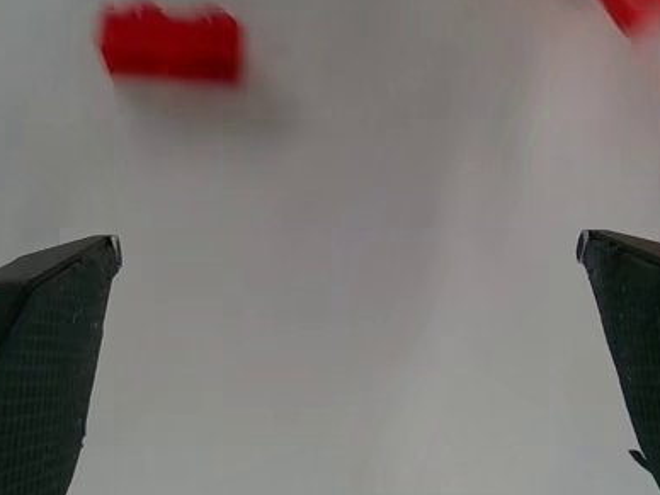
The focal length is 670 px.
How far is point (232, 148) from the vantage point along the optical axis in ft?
0.552

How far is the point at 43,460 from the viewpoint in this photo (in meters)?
0.076

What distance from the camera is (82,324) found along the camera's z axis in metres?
0.089

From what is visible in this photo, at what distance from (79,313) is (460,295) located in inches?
3.96

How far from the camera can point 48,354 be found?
0.077m

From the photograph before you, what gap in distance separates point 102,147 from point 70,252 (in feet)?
0.273

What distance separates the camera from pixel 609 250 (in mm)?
96

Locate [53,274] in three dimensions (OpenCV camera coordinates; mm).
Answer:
(-33, 3, 80)

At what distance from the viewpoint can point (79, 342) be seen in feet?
0.286

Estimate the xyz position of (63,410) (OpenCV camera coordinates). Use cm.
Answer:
(-3.2, 2.0, 8.2)

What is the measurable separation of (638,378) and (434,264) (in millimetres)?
81

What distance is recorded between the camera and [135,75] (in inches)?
6.67

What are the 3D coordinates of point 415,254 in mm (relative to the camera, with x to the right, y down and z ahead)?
(21, 1, 168)

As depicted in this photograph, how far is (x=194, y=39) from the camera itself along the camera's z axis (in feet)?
0.533

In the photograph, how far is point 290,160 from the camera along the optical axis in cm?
17.0
